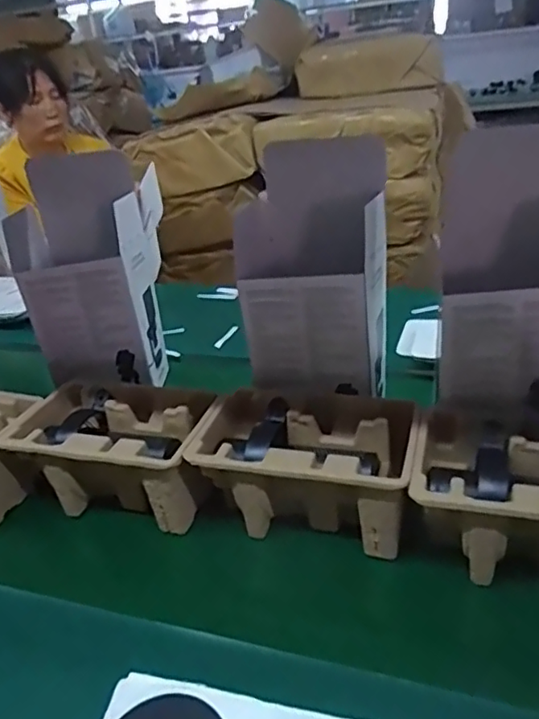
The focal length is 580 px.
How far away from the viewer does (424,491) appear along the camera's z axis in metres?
0.501

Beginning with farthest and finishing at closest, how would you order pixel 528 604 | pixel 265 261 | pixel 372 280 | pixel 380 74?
pixel 380 74, pixel 265 261, pixel 372 280, pixel 528 604

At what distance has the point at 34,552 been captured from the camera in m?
0.808

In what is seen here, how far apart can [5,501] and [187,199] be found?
4.532ft

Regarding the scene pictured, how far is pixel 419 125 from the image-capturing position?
1606 millimetres

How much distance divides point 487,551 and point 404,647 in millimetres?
194

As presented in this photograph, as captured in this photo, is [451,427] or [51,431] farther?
[51,431]

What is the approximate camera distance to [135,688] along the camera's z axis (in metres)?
0.429

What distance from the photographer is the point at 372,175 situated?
69.2cm

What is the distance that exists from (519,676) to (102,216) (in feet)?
2.545

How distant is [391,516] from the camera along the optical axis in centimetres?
54.4

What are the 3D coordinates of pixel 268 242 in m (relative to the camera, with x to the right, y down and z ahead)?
(-0.002, -0.149, 0.735)

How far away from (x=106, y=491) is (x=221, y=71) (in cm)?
233.4

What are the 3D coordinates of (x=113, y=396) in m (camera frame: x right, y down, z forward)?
(-0.196, 0.046, 0.726)

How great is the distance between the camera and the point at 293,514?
62.5cm

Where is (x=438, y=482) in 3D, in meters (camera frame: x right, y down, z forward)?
(0.162, 0.117, 0.552)

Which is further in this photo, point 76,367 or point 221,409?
point 76,367

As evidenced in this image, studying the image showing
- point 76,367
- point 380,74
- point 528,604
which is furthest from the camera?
point 380,74

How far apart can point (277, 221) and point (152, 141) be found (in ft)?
4.159

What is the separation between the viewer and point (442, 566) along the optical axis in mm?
587

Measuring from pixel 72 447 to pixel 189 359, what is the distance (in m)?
0.421

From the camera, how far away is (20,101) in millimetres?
1563

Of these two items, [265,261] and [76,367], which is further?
[76,367]
